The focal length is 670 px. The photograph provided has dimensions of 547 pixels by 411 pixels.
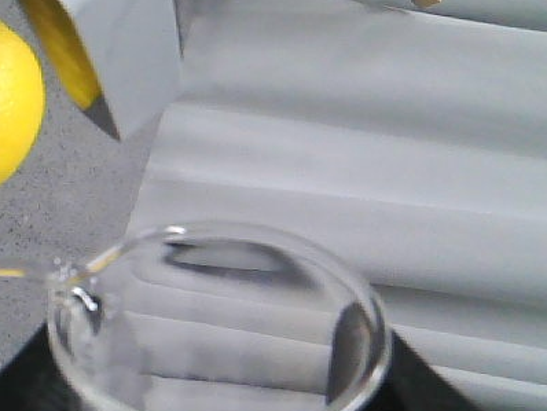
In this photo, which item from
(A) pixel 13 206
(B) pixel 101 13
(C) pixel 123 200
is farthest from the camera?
(C) pixel 123 200

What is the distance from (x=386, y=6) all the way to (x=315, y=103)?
0.135 metres

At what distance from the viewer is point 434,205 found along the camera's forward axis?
0.658 m

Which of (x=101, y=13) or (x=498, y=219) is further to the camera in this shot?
(x=498, y=219)

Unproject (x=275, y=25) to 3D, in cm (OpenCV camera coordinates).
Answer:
(0.2, -20.3, 75.4)

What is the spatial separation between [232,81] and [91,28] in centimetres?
63.7

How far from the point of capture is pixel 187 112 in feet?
2.417

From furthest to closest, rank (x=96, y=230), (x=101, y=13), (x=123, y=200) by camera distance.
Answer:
(x=123, y=200)
(x=96, y=230)
(x=101, y=13)

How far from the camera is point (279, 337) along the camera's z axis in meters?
0.127

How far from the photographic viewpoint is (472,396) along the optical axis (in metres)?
0.567

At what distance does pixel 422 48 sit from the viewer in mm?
719

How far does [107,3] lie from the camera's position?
11.0 centimetres

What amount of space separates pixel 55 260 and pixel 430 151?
1.330 ft

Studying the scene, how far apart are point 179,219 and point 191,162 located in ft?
0.226

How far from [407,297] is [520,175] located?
0.181 m

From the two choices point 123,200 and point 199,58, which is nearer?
point 123,200

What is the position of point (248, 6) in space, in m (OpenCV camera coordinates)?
(-0.029, -0.230, 0.769)

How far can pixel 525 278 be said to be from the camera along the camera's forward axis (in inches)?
24.56

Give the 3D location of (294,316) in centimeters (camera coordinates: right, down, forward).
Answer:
(0.4, 2.0, 12.5)

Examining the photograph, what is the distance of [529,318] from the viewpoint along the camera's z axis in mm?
635

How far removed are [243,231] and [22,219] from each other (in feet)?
1.225

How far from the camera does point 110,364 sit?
0.386 feet

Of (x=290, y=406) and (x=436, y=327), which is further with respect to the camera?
(x=436, y=327)
